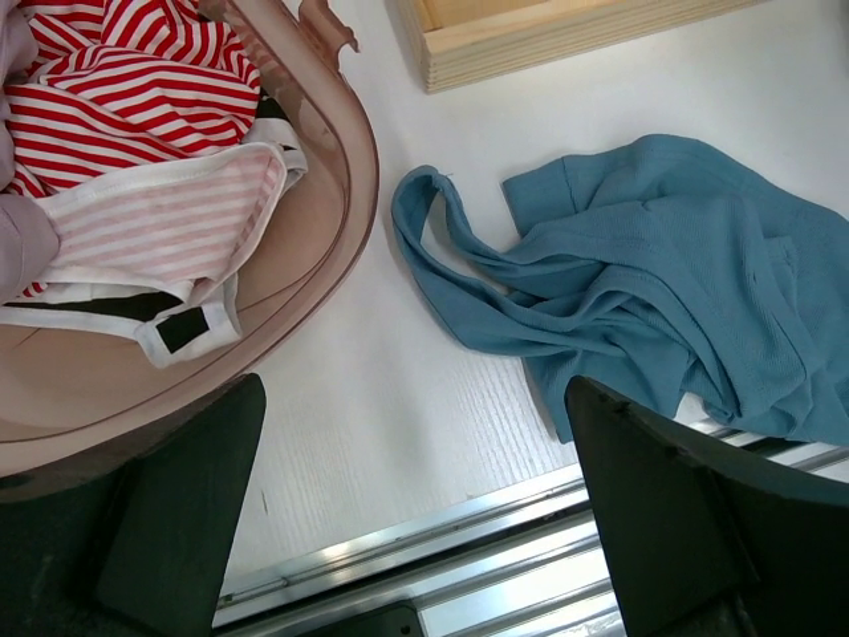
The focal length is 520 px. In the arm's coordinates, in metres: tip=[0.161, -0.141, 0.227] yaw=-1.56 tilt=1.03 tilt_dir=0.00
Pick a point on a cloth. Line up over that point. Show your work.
Cloth: at (667, 275)
Going straight down, the gripper lands at: (414, 401)
Offset right in the picture ≈ 0.166 m
Offset up in the picture ≈ 0.084 m
Picture right, in the arm's axes = (cos(yaw), sin(yaw)) = (cos(-1.56), sin(-1.56)) = (0.011, -1.000)
Picture up, in the arm's axes = (-sin(yaw), cos(yaw)) = (1.000, 0.011)
Move = offset right × picture right + offset up × picture up = 0.166 × (0.011, -1.000) + 0.084 × (1.000, 0.011) = (0.086, -0.165) m
Goal = tip + move = (0.161, -0.141) + (0.086, -0.165) = (0.247, -0.306) m
Length of the move = √(0.086² + (-0.165)²) = 0.186 m
Lined up to begin with (within 0.02 m)? 0.186 ≥ 0.02, so no
